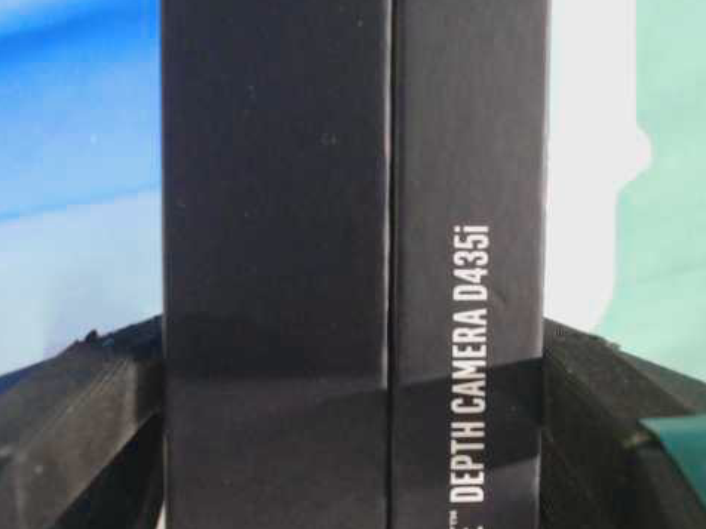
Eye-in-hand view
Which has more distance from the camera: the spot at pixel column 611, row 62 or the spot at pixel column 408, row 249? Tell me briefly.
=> The spot at pixel column 611, row 62, I'd say.
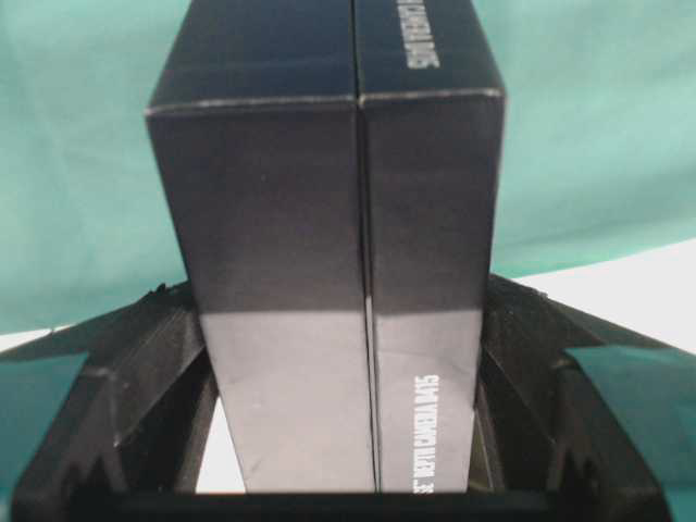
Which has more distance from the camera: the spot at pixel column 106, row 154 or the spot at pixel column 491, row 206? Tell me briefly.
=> The spot at pixel column 106, row 154, I'd say.
